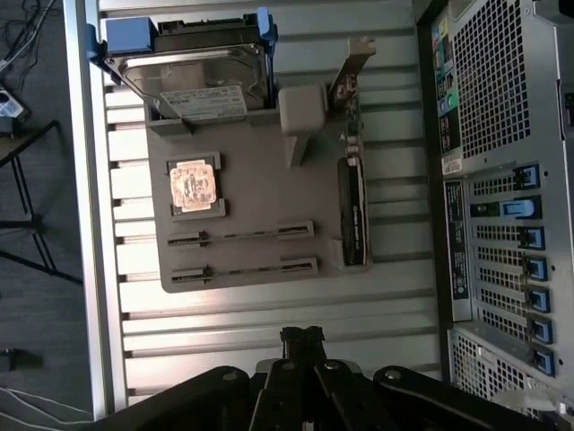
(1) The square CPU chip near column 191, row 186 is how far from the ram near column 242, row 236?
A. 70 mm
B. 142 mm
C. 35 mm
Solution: A. 70 mm
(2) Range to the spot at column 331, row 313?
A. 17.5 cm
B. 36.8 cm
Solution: B. 36.8 cm
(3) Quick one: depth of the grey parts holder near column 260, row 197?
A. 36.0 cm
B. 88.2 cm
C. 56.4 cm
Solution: A. 36.0 cm
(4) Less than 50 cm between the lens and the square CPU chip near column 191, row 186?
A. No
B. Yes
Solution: B. Yes
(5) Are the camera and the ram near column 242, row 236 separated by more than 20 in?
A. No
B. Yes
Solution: A. No
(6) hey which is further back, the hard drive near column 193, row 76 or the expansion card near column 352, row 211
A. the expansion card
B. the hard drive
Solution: A. the expansion card
